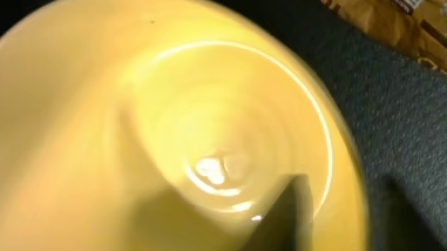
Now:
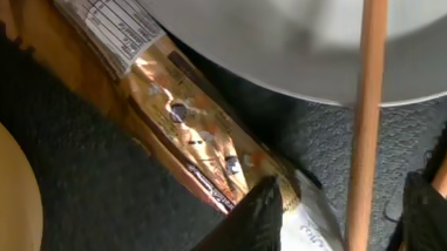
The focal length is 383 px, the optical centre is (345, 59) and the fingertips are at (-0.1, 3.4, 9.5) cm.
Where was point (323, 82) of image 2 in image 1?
out of view
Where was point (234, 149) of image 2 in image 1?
out of view
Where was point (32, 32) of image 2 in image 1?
out of view
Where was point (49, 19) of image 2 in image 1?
out of view
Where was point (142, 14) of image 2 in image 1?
out of view
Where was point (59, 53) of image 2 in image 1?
[358, 5]
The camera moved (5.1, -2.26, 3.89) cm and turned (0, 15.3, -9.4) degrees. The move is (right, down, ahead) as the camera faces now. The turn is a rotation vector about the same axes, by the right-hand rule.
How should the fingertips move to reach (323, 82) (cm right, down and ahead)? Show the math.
Same point in image 1: out of view, so can't triangulate
Estimated depth ≈ 13.0 cm
Right of the camera = (x - centre x) · depth / focal length = (323 - 345) · 13.0 / 383 = -0.7 cm
Down from the camera = (y - centre y) · depth / focal length = (82 - 59) · 13.0 / 383 = 0.8 cm
Offset = (right, down, depth) - fingertips = (-0.7, 0.8, 13.0) - (-0.1, 3.4, 9.5) = (-0.6, -2.6, 3.5) cm
Between the fingers? no
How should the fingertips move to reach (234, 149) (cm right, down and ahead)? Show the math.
Same point in image 1: out of view, so can't triangulate
Estimated depth ≈ 10.3 cm
Right of the camera = (x - centre x) · depth / focal length = (234 - 345) · 10.3 / 383 = -3.0 cm
Down from the camera = (y - centre y) · depth / focal length = (149 - 59) · 10.3 / 383 = 2.4 cm
Offset = (right, down, depth) - fingertips = (-3.0, 2.4, 10.3) - (-0.1, 3.4, 9.5) = (-2.9, -1.0, 0.8) cm
Between the fingers? maybe
